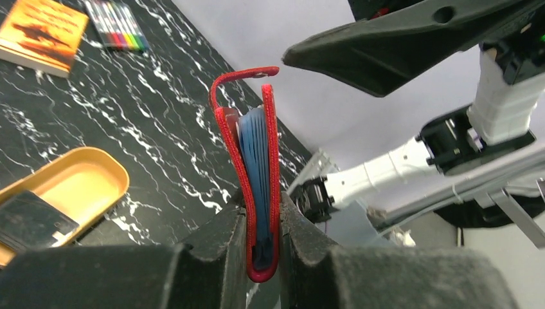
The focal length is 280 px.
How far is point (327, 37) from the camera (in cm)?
14.9
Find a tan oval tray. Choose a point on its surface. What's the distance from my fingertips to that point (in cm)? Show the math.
Where the fingertips would meet: at (263, 190), depth ~ 14.9 cm
Tan oval tray: at (80, 183), depth ~ 43.7 cm
Forward = object depth - fingertip depth = 43.7 - 14.9 = 28.8 cm
Right of the fingertips ~ -29.5 cm
Down from the fingertips ~ 2.4 cm
Straight-line distance = sqrt(forward**2 + right**2 + down**2) = sqrt(28.8**2 + (-29.5)**2 + 2.4**2) = 41.3 cm
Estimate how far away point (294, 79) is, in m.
0.796
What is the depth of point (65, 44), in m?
0.532
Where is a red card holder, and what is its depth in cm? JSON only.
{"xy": [225, 114], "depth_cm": 11.0}
